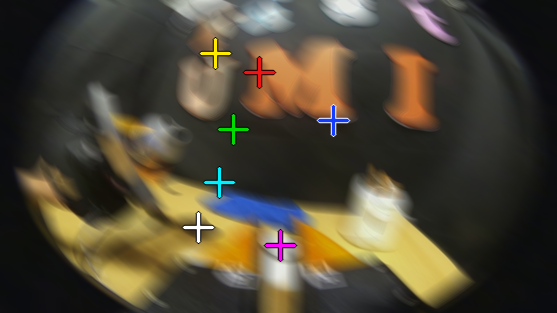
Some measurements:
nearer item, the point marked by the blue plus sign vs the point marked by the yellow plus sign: The point marked by the blue plus sign
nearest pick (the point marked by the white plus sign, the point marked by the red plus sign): The point marked by the white plus sign
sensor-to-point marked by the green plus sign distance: 646 millimeters
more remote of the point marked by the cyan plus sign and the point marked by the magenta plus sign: The point marked by the cyan plus sign
